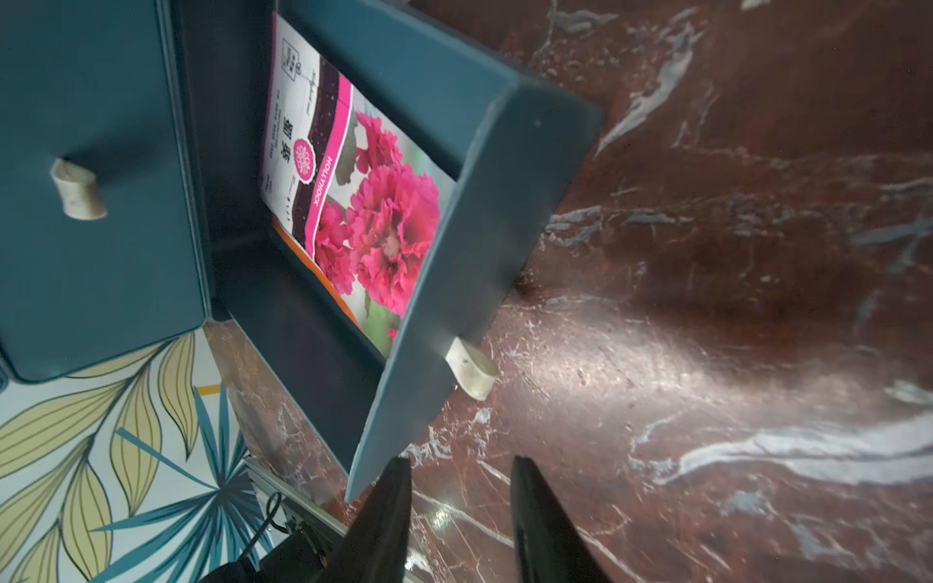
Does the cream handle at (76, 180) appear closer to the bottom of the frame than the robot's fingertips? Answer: No
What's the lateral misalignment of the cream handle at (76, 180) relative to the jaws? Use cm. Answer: Left by 13.2cm
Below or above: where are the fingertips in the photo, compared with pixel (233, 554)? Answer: Above
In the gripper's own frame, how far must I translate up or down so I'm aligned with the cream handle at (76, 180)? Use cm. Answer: Up by 6.8cm
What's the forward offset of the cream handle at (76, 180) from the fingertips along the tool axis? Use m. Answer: 0.051m
